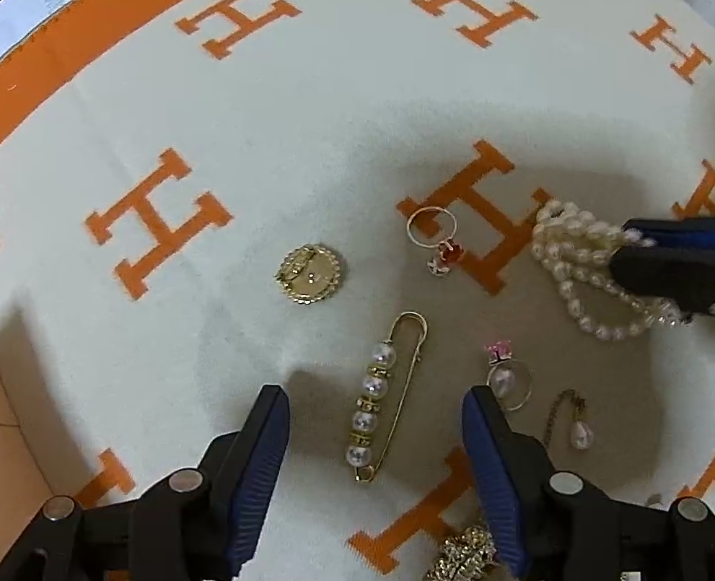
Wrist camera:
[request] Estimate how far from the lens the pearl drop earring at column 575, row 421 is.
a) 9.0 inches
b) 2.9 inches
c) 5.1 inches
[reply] c
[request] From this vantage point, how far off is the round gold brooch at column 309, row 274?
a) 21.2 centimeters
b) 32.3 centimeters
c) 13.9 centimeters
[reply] c
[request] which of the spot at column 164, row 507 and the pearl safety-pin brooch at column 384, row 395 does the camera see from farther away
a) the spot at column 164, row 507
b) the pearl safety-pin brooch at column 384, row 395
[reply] b
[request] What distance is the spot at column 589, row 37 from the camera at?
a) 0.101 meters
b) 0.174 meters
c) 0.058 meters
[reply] b
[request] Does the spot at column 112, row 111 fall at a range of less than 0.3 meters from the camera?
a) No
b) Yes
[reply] b
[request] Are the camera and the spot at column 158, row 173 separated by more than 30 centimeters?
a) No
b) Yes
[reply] a
